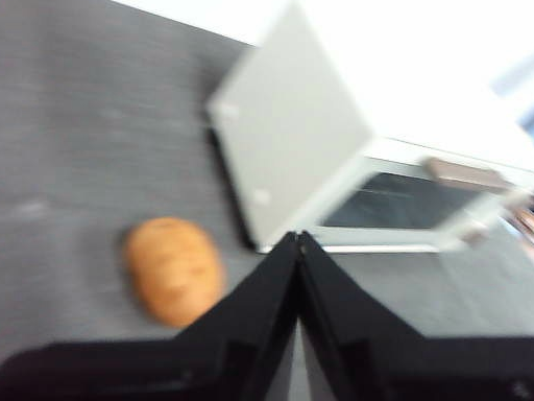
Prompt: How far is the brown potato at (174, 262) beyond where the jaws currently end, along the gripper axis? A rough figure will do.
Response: The brown potato at (174, 262) is 0.21 m ahead.

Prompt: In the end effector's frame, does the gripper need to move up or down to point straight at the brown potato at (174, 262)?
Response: It's down in the gripper's frame.

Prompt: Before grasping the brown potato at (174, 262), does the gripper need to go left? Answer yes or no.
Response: yes

